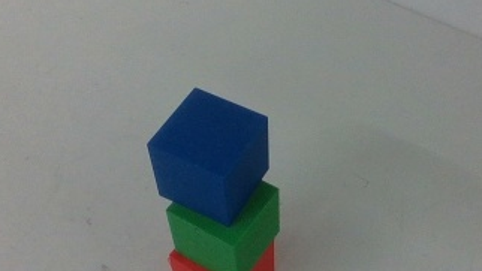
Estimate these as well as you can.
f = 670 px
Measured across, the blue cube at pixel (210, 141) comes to 7 centimeters.
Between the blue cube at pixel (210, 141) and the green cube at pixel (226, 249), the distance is 7 centimeters.
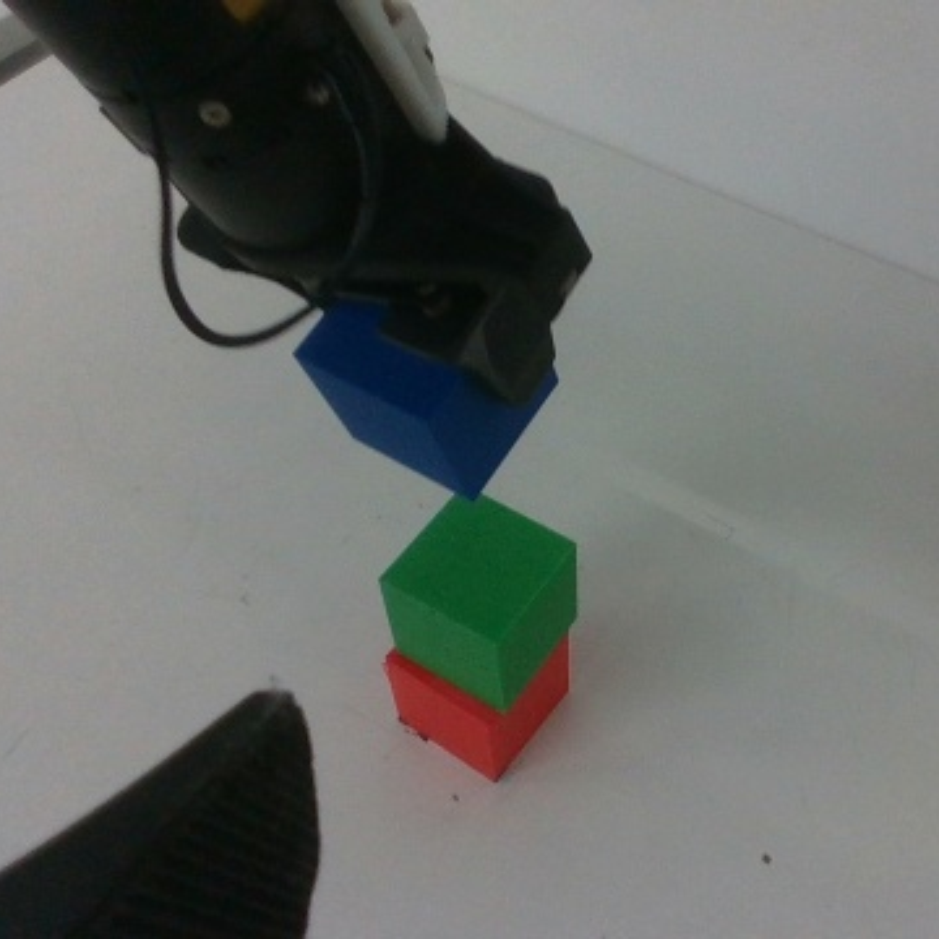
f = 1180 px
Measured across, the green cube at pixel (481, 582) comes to 6 centimeters.
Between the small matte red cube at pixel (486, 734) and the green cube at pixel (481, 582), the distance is 7 centimeters.
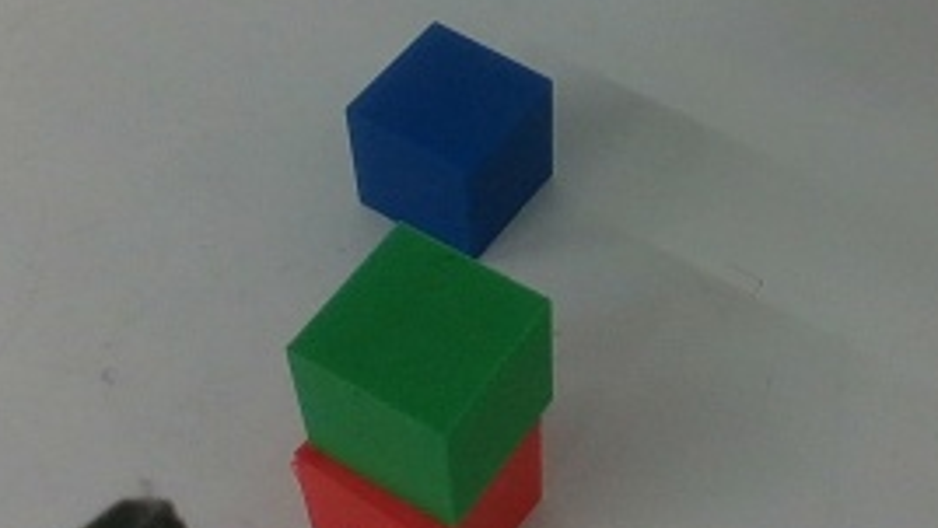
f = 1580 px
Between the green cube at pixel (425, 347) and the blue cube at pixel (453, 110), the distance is 14 centimeters.
